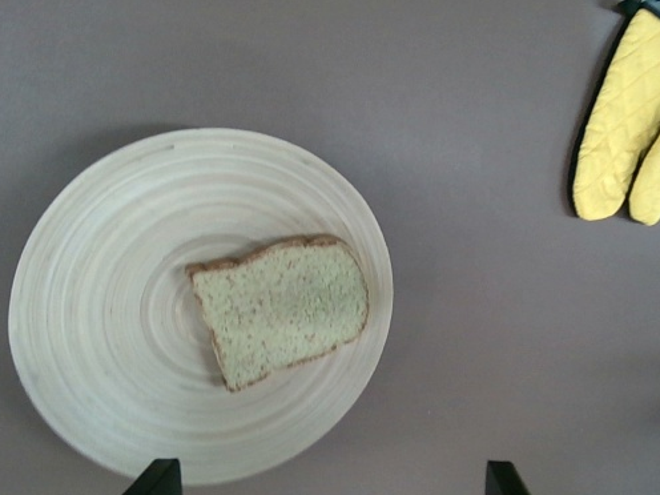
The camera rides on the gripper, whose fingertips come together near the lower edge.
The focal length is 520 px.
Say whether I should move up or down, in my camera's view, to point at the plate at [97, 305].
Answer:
up
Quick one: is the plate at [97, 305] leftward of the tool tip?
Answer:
Yes
